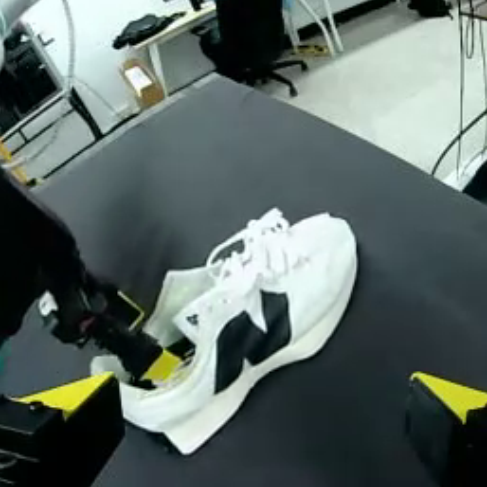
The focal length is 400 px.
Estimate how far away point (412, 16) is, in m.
3.191
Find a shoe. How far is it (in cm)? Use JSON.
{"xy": [266, 300], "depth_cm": 35.2}
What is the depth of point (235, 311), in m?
0.332
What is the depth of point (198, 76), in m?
3.190
